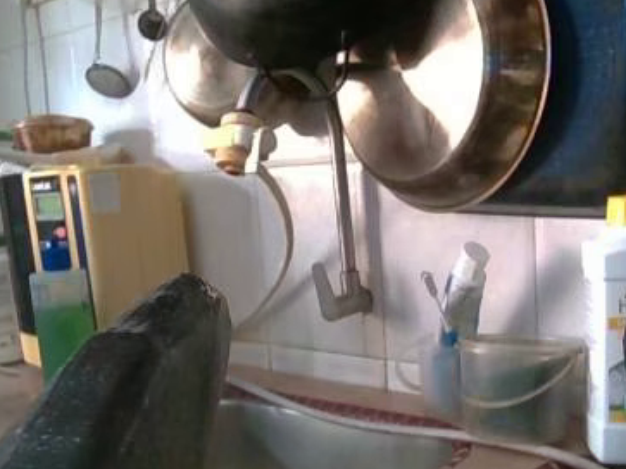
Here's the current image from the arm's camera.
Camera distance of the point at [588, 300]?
It's about 22.8 in away.
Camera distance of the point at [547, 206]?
It's about 25.7 in away.
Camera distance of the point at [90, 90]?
It's about 44.7 in away.
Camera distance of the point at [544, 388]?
It's about 23.2 in away.
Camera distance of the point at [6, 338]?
It's about 43.2 in away.
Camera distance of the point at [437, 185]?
It's about 27.1 in away.
